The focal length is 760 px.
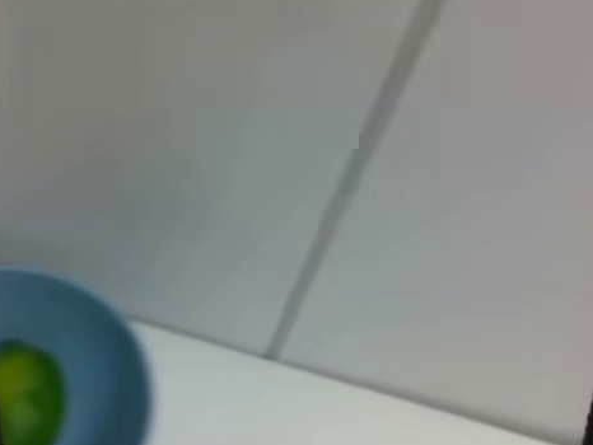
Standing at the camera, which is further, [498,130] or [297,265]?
[297,265]

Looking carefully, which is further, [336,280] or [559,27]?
[336,280]

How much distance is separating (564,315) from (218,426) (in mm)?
251

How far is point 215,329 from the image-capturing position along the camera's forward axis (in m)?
0.577

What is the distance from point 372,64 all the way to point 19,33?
173 millimetres

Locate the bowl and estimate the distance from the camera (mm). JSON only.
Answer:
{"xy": [104, 383], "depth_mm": 502}

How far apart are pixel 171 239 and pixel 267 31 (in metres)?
0.181

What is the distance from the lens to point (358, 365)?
580 millimetres

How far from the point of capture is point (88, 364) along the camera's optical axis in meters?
0.506

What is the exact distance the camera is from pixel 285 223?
1.486ft

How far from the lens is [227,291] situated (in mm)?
529

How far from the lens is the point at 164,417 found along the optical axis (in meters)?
0.549

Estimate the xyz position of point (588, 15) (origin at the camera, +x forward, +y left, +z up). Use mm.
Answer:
(326, -120, 85)

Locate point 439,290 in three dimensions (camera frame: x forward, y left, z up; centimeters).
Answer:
(48.1, -8.9, -4.3)

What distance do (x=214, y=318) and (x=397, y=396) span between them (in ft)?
0.522

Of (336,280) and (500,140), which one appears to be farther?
(336,280)

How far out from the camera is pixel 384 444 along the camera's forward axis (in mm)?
572

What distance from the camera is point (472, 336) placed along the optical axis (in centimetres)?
51.6
